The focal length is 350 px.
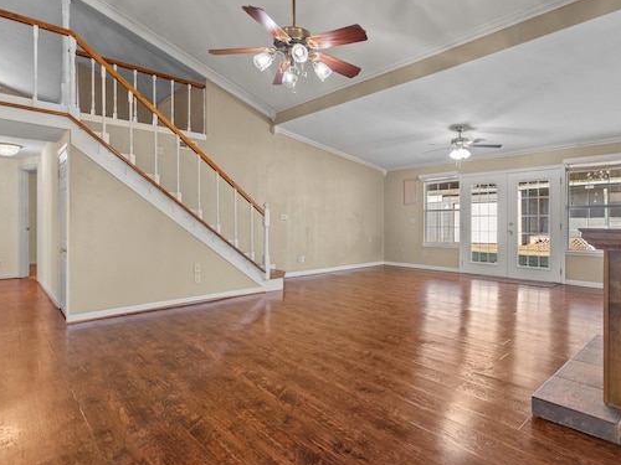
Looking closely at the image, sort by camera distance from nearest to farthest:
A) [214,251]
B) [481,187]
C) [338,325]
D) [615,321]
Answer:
[615,321], [338,325], [214,251], [481,187]

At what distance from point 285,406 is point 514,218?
6195 mm

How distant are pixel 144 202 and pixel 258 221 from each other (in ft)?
7.89

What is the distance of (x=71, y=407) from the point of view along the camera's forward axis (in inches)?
87.0

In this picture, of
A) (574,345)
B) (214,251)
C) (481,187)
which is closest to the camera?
(574,345)

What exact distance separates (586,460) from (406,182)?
740cm

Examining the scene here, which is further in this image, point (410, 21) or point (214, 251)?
point (214, 251)

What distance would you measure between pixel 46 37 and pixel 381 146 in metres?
6.00

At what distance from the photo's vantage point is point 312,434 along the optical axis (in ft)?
5.86

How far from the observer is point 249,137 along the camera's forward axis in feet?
21.4

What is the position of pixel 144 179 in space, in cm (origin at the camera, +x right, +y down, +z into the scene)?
(-197, -65, 440)

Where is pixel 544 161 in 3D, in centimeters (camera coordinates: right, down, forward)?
(438, -132, 601)

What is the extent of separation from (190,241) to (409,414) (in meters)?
3.67

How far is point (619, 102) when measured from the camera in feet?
13.1

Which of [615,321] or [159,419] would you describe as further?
[159,419]

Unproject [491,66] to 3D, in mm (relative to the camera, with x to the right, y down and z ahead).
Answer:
(2051, -1881, 3692)

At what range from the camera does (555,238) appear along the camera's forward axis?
5.92 meters

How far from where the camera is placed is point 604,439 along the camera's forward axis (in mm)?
1571

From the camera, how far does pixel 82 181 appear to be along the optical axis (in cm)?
408

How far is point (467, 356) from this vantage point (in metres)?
2.69

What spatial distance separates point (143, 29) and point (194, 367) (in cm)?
524

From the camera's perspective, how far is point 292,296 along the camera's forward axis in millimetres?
5182

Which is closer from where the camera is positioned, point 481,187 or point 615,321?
point 615,321
